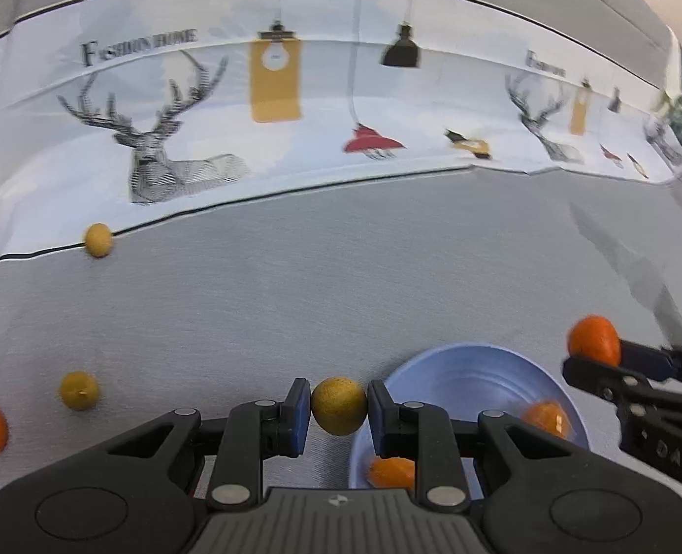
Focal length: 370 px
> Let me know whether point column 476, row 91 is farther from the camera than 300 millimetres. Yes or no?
yes
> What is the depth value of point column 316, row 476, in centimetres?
20.8 centimetres
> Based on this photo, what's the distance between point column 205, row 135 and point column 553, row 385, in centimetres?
42.2 centimetres
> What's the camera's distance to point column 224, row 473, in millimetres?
64 millimetres
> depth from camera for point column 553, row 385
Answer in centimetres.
25.0 centimetres
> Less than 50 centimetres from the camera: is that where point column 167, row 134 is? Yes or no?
yes
